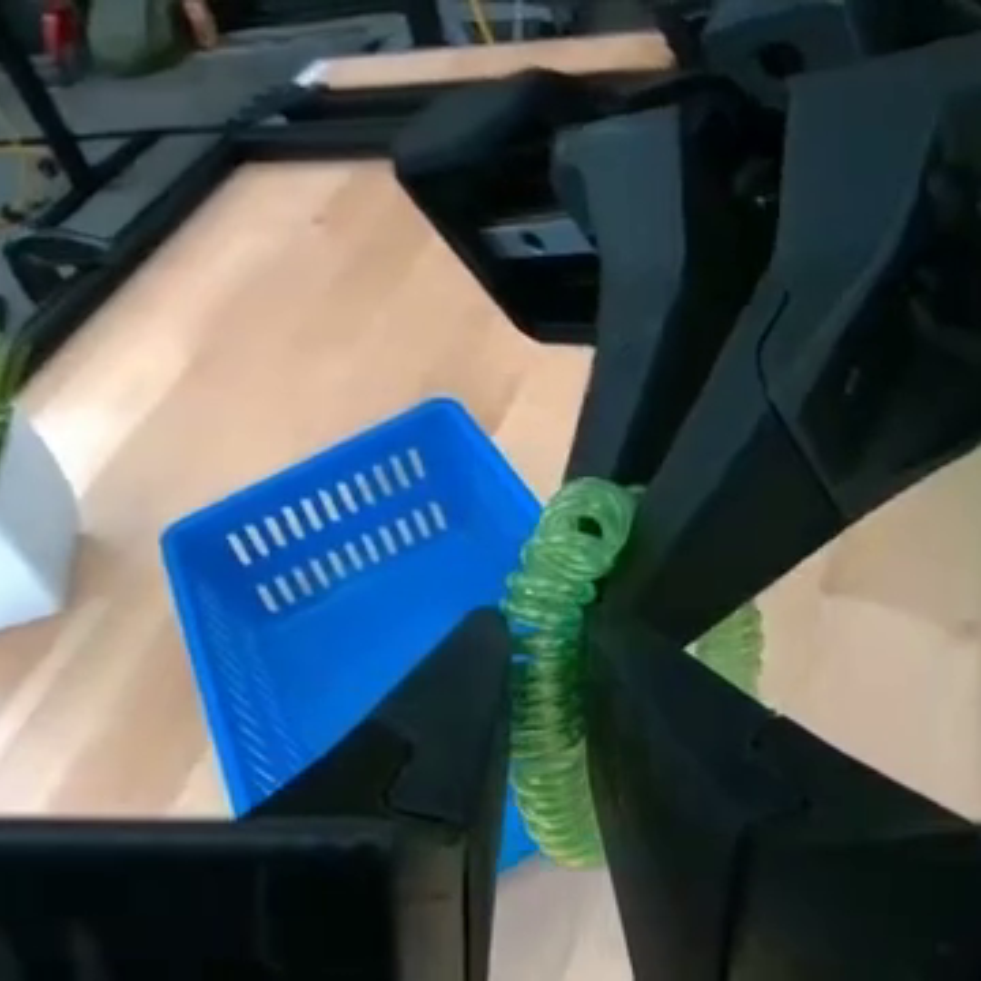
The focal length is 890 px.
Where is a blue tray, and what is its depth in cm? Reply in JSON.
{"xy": [333, 562], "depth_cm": 34.3}
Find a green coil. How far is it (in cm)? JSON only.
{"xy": [576, 543], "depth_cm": 11.5}
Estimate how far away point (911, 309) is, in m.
0.12
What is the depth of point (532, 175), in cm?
17.1
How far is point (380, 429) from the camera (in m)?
0.33
